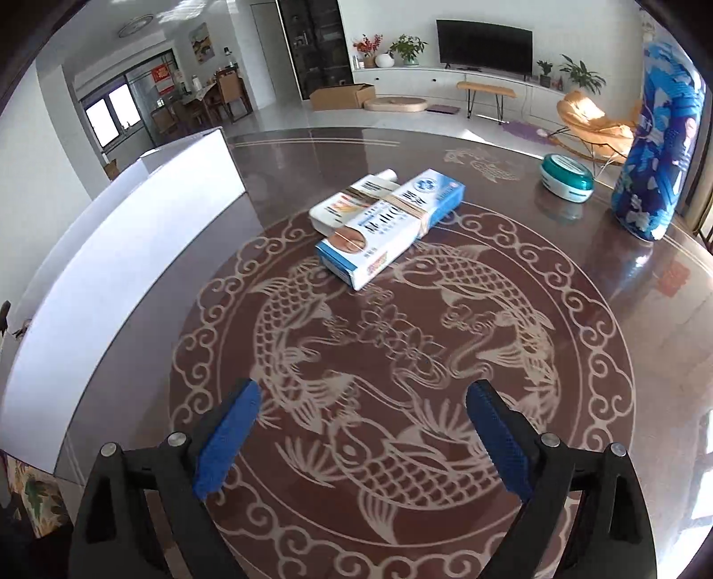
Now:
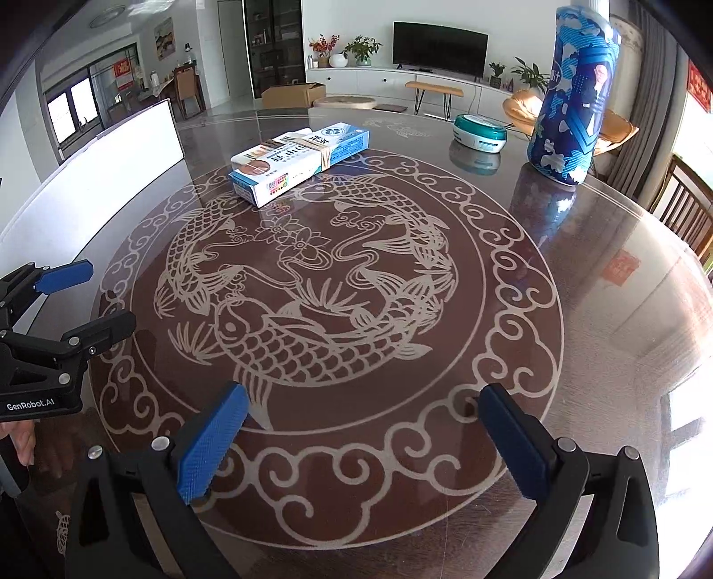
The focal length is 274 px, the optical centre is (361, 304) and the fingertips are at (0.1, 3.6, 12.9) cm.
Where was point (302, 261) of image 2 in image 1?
[418, 376]
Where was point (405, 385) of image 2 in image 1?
[507, 505]
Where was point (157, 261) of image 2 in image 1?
[243, 346]
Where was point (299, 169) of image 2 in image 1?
[399, 244]
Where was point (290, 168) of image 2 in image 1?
[390, 245]
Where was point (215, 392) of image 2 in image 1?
[341, 512]
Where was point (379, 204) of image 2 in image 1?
[487, 294]
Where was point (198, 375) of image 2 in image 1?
[320, 495]
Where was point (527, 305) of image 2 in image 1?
[610, 416]
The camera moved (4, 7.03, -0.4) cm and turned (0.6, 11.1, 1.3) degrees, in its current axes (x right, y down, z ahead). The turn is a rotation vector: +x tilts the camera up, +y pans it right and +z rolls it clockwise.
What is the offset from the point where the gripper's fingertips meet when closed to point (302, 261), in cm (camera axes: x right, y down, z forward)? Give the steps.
Same point in image 1: (418, 376)
Lens distortion: small
Corrected for the turn = (418, 376) rotated by (-0.6, -11.1, -1.3) degrees = (366, 377)
Disparity in y = 377 - 261 = 116 px
Pixels from centre = 377 - 304 = 73 px
Depth = (focal length * move down - pixels from centre * move ahead) / disparity = (274 * 7.03 - 73 * (-0.4)) / 116 = (1926.22 - (-29.2)) / 116 = 1955.42 / 116 = 16.9 cm
Right of the camera = (x - centre x) * depth / focal length = (302 - 361) * 16.9 / 274 = -3.6 cm
Down from the camera = (y - centre y) * depth / focal length = (261 - 304) * 16.9 / 274 = -2.7 cm
From the fingertips = (right, down, depth) - fingertips = (-3.6, -2.7, 16.9) - (0.1, 3.6, 12.9) = (-3.7, -6.3, 4.0) cm
Between the fingers? no
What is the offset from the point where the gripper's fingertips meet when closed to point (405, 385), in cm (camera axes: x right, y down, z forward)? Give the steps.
Same point in image 1: (507, 505)
Lens distortion: too large to triangulate
Estimated depth ~ 11.8 cm
Right of the camera ~ 2.0 cm
Down from the camera ~ 3.6 cm
From the fingertips = (right, down, depth) - fingertips = (2.0, 3.6, 11.8) - (0.1, 3.6, 12.9) = (1.9, 0.0, -1.1) cm
Between the fingers? yes
